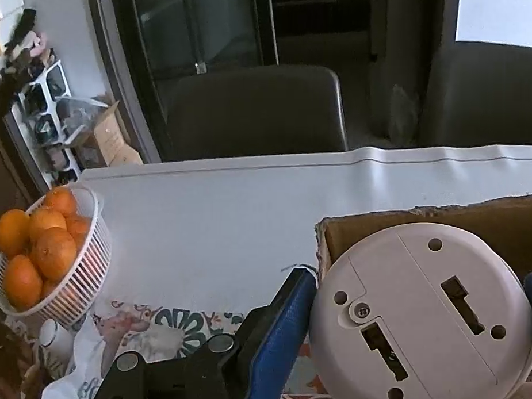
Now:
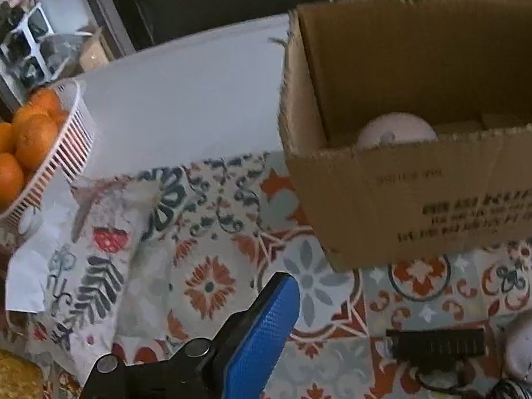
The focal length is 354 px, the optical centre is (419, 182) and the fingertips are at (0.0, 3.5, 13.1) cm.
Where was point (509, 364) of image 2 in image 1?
out of view
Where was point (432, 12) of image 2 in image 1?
[450, 220]
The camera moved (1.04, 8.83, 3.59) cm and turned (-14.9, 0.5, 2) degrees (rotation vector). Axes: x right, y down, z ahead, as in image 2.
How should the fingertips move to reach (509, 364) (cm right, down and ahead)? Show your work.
In image 1: out of view, so can't triangulate
Depth by eye ≈ 21.9 cm
Right of the camera ≈ 6.3 cm
Down from the camera ≈ 12.7 cm
From the fingertips = (right, down, depth) - fingertips = (6.3, 12.7, 21.9) - (0.0, 3.5, 13.1) = (6.3, 9.2, 8.8) cm
Between the fingers? no
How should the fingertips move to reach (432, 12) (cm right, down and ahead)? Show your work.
In image 1: (450, 220)
Lens distortion: too large to triangulate
Depth by eye ≈ 24.4 cm
Right of the camera ≈ 1.0 cm
Down from the camera ≈ -12.8 cm
From the fingertips = (right, down, depth) - fingertips = (1.0, -12.8, 24.4) - (0.0, 3.5, 13.1) = (1.0, -16.3, 11.3) cm
Between the fingers? no
